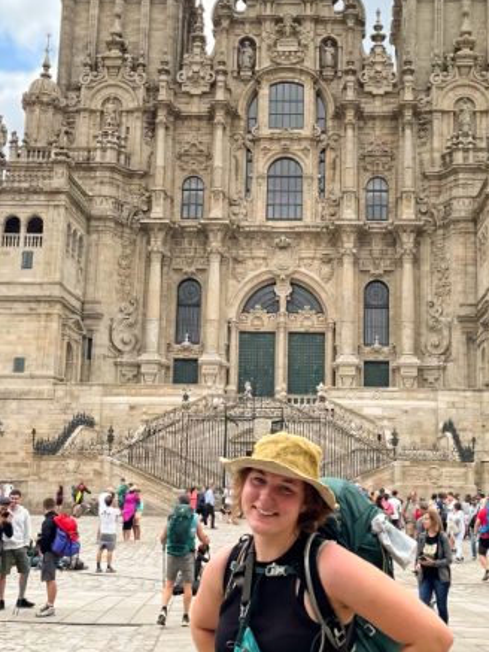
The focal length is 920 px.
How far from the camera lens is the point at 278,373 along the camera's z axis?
4704 cm

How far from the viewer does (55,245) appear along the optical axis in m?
42.9

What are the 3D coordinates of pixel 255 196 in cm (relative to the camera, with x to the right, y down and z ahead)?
(62, -699, 4950)

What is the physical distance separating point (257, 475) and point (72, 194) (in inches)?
1675

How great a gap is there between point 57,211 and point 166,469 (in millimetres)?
14959

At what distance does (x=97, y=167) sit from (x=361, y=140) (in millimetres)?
14117

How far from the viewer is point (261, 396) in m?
46.9

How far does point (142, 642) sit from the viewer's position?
11.5 metres

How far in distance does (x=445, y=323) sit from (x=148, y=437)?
1738cm

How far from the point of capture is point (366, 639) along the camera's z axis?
295 centimetres

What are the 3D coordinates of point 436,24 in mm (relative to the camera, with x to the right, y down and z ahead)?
(10575, -16630, 50019)

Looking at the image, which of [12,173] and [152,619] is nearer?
[152,619]

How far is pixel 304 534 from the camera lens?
3.05m

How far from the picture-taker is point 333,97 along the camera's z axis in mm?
50115

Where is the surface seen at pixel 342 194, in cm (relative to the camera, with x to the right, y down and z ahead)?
(513, -689, 4793)

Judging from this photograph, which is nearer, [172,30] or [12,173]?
[12,173]

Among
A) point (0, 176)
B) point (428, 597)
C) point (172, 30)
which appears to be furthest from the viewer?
point (172, 30)

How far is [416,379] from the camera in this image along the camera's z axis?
44787 mm

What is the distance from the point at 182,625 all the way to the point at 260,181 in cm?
3878

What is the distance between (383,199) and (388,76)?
6.95 meters

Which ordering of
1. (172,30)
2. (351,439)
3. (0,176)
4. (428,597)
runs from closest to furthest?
1. (428,597)
2. (351,439)
3. (0,176)
4. (172,30)

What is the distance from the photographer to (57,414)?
39508mm

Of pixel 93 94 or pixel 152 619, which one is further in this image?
pixel 93 94
